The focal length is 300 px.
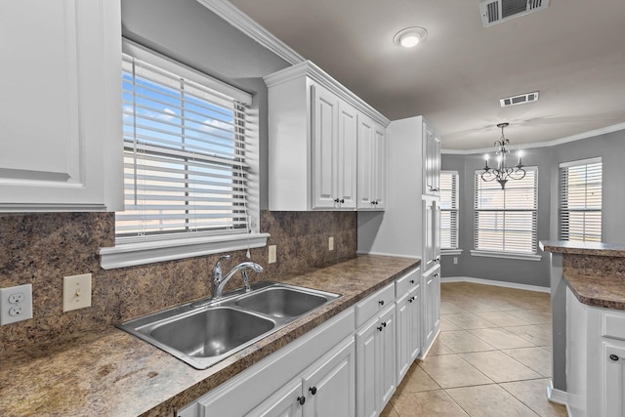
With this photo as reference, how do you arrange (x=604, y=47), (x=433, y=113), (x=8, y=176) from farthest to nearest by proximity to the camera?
(x=433, y=113), (x=604, y=47), (x=8, y=176)

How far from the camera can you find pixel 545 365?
2.75 metres

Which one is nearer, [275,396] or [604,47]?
[275,396]

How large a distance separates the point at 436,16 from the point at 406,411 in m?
2.64

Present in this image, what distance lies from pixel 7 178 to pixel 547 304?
5858 mm

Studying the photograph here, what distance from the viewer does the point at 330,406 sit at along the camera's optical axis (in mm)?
1438

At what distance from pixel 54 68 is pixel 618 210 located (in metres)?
5.86

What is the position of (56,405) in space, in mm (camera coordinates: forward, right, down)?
(740, -625, 481)

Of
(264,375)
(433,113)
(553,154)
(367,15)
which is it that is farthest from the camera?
(553,154)

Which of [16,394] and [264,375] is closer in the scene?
[16,394]

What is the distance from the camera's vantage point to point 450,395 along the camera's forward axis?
2.36 m

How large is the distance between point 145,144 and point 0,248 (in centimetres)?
70

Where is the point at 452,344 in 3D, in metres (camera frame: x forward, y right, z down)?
(3.20, 1.48, 1.43)

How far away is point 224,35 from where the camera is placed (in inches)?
71.1

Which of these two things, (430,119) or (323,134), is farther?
(430,119)

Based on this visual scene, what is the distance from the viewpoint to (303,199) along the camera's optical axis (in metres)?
1.94

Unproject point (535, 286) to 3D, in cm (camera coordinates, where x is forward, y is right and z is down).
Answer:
(530, 389, 136)

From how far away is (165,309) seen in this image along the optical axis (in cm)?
144

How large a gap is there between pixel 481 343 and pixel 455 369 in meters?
0.74

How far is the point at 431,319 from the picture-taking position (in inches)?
122

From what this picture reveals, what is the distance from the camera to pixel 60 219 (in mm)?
1134

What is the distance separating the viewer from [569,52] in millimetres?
2277

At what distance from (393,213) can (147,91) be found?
7.35ft
